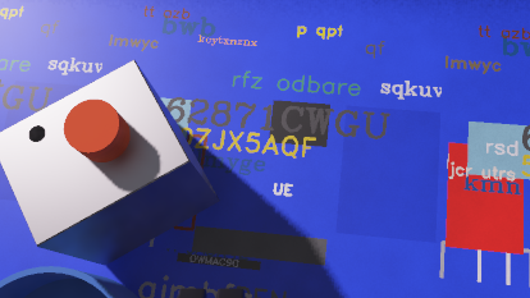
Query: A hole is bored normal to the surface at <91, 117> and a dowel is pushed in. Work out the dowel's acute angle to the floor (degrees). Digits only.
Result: 90
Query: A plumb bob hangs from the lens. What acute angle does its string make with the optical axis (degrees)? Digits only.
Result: 18
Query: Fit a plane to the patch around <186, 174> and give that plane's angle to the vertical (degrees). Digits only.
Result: 0
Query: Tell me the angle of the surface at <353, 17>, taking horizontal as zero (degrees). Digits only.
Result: 0
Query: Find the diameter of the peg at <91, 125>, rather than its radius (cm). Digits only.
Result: 2
